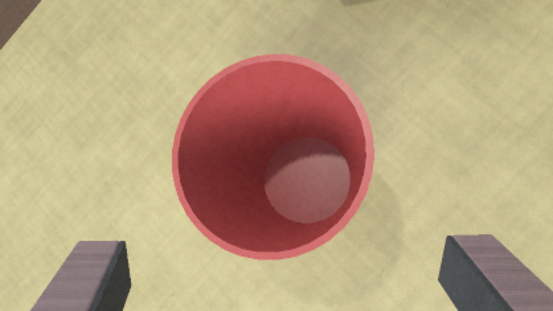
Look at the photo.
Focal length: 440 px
left/right shift for the surface at <21, 274>: 0.175 metres to the left.
the surface at <101, 32> left/right of gripper: Left.
the cup at <273, 156> from gripper fingertips: 0.182 metres.
remaining stroke from the jaw tips to the surface at <101, 32>: 0.269 metres.
the surface at <21, 274> distance to camera: 0.330 metres.
